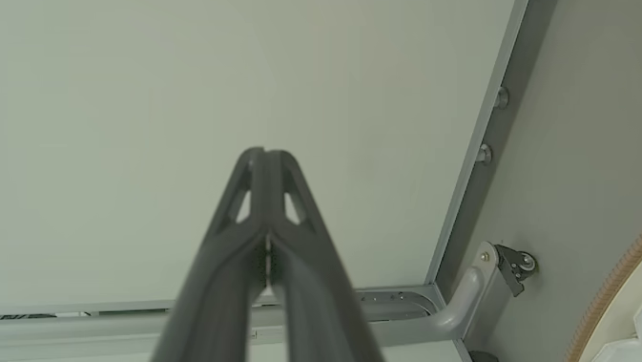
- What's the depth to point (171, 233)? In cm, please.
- 78.9 cm
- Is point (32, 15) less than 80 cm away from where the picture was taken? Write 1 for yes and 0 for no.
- 1
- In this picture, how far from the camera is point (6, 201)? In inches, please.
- 26.7 in
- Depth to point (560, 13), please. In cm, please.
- 69.3 cm
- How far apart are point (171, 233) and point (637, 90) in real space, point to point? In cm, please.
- 68.6 cm
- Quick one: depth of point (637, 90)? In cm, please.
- 58.7 cm
